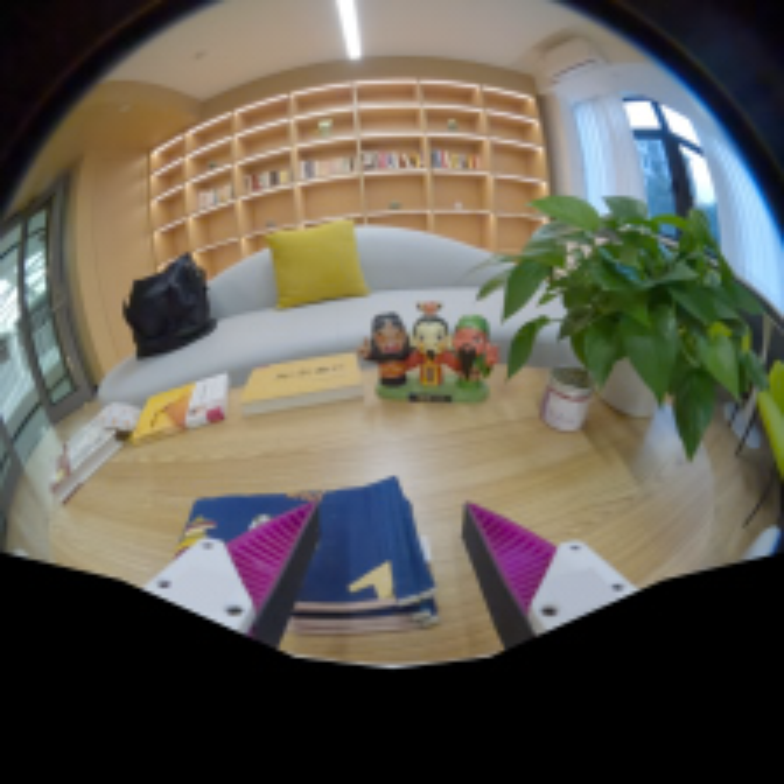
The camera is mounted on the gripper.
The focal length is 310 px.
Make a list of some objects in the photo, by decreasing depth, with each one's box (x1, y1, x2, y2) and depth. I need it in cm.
1. light gray sofa: [98, 228, 574, 406]; 135.6 cm
2. yellow pillow: [266, 220, 371, 308]; 120.9 cm
3. black bag: [122, 252, 217, 357]; 87.2 cm
4. yellow book: [242, 354, 364, 416]; 50.5 cm
5. white book: [186, 374, 228, 427]; 46.1 cm
6. colorful figurine: [357, 312, 413, 388]; 44.9 cm
7. colorful figurine: [410, 301, 455, 385]; 44.3 cm
8. yellow book: [130, 385, 196, 444]; 43.9 cm
9. colorful figurine: [452, 315, 497, 388]; 42.8 cm
10. white jar: [539, 368, 592, 430]; 35.2 cm
11. dark blue book: [175, 494, 318, 556]; 25.7 cm
12. dark blue book: [294, 476, 434, 612]; 24.5 cm
13. dark blue book: [287, 598, 438, 634]; 19.2 cm

